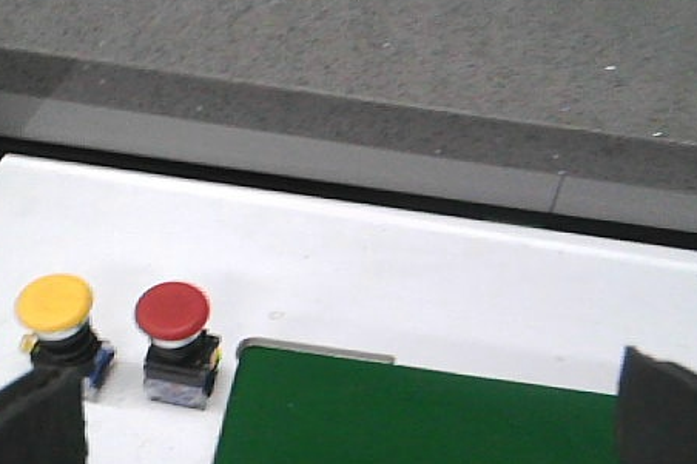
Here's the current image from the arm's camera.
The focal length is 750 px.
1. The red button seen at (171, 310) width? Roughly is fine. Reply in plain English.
The span of the red button seen at (171, 310) from edge to edge is 0.04 m.
